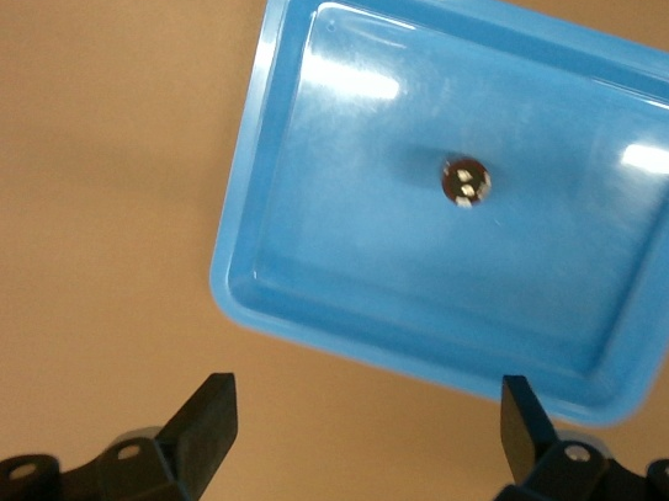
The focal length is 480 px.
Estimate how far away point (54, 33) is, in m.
0.338
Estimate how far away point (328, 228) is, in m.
0.363
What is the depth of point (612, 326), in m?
0.371
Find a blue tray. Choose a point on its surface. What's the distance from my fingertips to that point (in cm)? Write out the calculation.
Where the fingertips would meet: pixel (368, 403), depth ≈ 16.4 cm
Blue tray: pixel (617, 147), depth ≈ 34.0 cm
Forward = object depth - fingertip depth = 34.0 - 16.4 = 17.6 cm
Right of the fingertips ≈ 16.7 cm
Down from the fingertips ≈ -11.7 cm
Straight-line distance = √(forward² + right² + down²) = √(17.6² + 16.7² + (-11.7)²) = 26.9 cm
